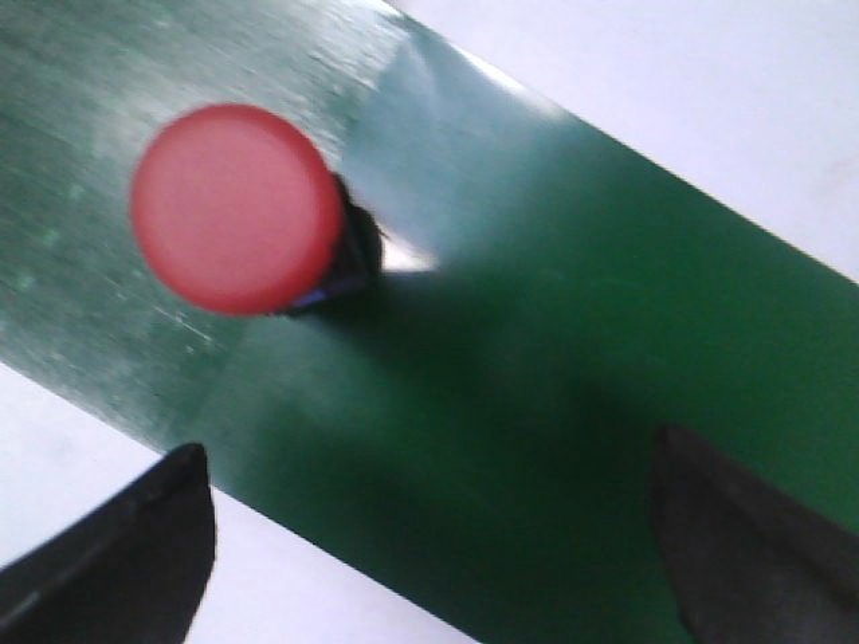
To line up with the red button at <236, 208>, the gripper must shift left.
